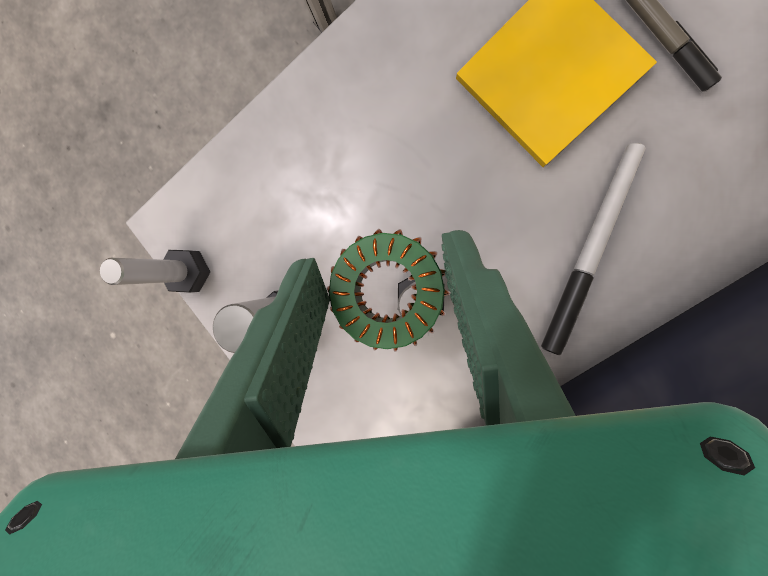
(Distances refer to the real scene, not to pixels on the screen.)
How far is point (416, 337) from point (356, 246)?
45 mm

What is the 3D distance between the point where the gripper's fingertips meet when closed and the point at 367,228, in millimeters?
96

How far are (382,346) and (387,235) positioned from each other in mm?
46

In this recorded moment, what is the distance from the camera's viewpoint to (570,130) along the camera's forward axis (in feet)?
0.688

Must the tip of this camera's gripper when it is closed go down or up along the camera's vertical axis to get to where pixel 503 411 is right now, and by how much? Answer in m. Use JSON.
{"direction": "down", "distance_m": 0.040}

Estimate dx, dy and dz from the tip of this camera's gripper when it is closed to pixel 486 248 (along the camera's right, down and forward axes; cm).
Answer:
(7.1, -1.4, 8.1)

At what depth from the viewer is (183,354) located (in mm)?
749

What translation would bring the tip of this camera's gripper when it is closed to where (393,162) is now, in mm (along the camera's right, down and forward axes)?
(7, -75, 86)

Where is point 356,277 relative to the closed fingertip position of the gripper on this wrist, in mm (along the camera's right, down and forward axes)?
(-11, 9, -9)

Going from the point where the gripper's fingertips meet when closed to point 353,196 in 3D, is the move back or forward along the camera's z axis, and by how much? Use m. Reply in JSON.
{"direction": "forward", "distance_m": 0.091}

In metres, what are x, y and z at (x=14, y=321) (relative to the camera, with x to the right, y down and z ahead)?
(-0.896, 0.081, 0.803)

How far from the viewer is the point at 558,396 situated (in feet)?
0.199

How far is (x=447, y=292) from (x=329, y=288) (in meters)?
0.049

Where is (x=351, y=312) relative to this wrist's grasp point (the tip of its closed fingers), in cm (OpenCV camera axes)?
(-1.3, 2.4, -0.8)

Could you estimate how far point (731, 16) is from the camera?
20.1 centimetres

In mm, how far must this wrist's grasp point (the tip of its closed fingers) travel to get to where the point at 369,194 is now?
105

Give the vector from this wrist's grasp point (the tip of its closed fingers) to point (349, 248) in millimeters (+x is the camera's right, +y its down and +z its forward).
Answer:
(-14, -3, -9)

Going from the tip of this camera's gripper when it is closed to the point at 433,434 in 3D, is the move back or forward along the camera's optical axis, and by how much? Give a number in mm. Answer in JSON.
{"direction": "back", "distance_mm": 98}

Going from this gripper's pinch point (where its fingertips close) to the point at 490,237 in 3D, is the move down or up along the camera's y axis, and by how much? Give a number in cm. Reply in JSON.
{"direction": "up", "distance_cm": 2.1}

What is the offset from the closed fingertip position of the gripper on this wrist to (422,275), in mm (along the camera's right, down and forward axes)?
(16, 8, -13)
